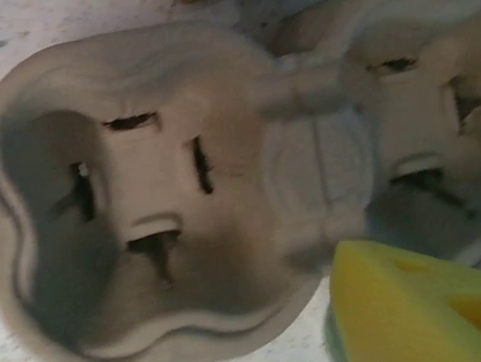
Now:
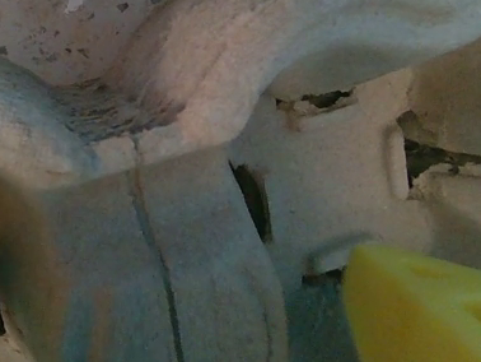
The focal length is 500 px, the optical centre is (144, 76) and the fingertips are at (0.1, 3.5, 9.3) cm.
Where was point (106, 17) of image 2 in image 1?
[253, 30]
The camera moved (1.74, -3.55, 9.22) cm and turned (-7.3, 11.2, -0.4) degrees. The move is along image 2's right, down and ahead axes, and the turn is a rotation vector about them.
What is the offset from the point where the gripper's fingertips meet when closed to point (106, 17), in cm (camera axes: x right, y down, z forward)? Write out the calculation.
Match in image 1: (253, 30)
Lens distortion: small
Corrected for the turn = (253, 30) rotated by (7.3, -11.2, 0.4) degrees = (155, -33)
Shift in y = -33 - 17 = -50 px
Pixels from centre = -33 - 76 = -109 px
Depth = (focal length * move down - pixels from centre * move ahead) / shift = (500 * (-3.55) - (-109) * 9.22) / (-50) = (-1775 - (-1004.98)) / (-50) = -770.02 / (-50) = 15.4 cm
Right of the camera = (x - centre x) * depth / focal length = (106 - 144) * 15.4 / 500 = -1.2 cm
Down from the camera = (y - centre y) * depth / focal length = (17 - 76) * 15.4 / 500 = -1.8 cm
From the fingertips = (right, down, depth) - fingertips = (-1.2, -1.8, 15.4) - (0.1, 3.5, 9.3) = (-1.3, -5.3, 6.1) cm
Between the fingers? no
